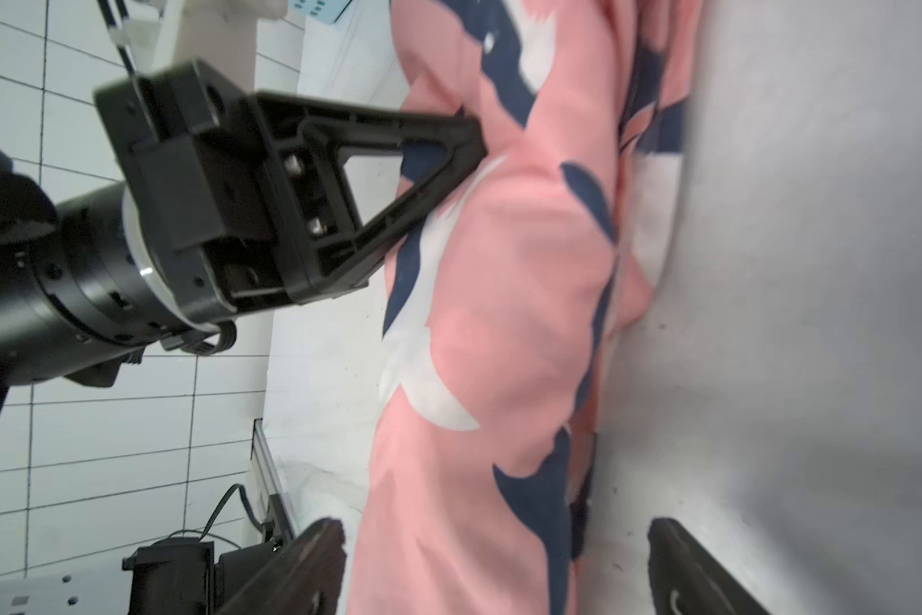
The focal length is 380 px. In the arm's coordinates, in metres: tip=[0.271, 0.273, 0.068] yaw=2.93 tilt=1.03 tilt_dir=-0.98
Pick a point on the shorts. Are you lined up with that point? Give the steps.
Shorts: pixel (496, 285)
Spot straight below the gripper: (623, 502)
Gap right in the image ≈ 0.001 m
Gap up in the image ≈ 0.059 m
Image right, in the arm's axes = (cos(yaw), sin(yaw)) = (cos(2.93), sin(2.93)) = (-0.978, 0.210)
Image up, in the arm's axes = (-sin(yaw), cos(yaw)) = (-0.210, -0.978)
Move = gap right × image right + gap up × image up = 0.001 × (-0.978, 0.210) + 0.059 × (-0.210, -0.978) = (-0.013, -0.057) m
Target = tip + move = (0.271, 0.273) + (-0.013, -0.057) = (0.258, 0.216) m
Distance to move = √((-0.013)² + (-0.057)²) = 0.058 m
Lined up (within 0.02 m)? 0.058 ≥ 0.02, so no
